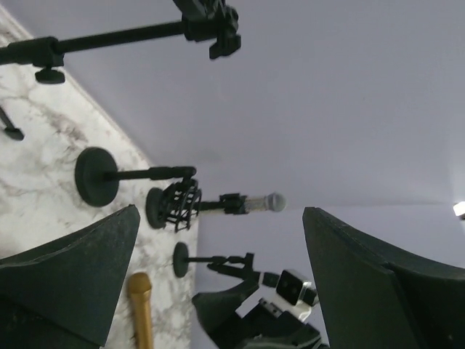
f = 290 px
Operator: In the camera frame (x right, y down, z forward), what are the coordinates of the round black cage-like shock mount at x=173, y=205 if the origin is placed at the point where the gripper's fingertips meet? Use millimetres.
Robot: (-92, 25, 310)
